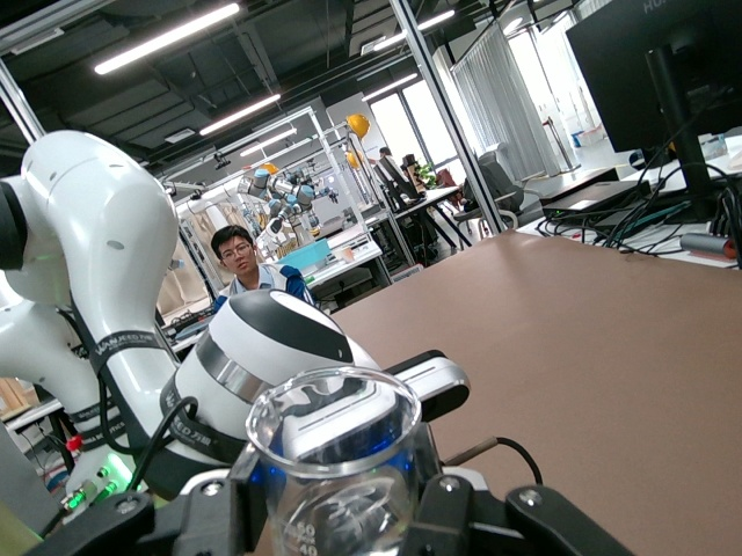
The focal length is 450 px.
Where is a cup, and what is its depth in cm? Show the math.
Location: (331, 431)
Opposite edges: (260, 461), (413, 461)
Size in pixels = 413 - 260 = 153 px
True size ≈ 4.5 cm
Depth = focal length × true size / size in pixels = 450 × 4.5 / 153 = 13.2 cm
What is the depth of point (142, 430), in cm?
34.1
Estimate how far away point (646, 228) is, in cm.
90.9
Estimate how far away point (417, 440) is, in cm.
14.0
